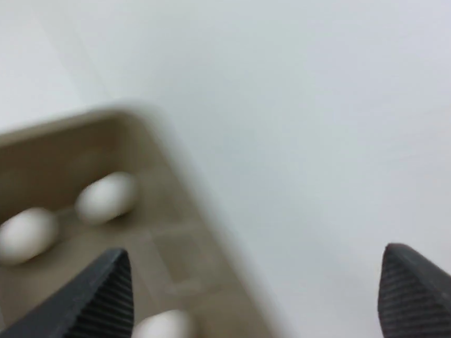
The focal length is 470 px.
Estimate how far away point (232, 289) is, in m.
0.358
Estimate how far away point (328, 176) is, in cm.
41.6
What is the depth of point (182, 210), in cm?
39.7
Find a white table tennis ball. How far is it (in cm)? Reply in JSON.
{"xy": [25, 235], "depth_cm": 46.0}
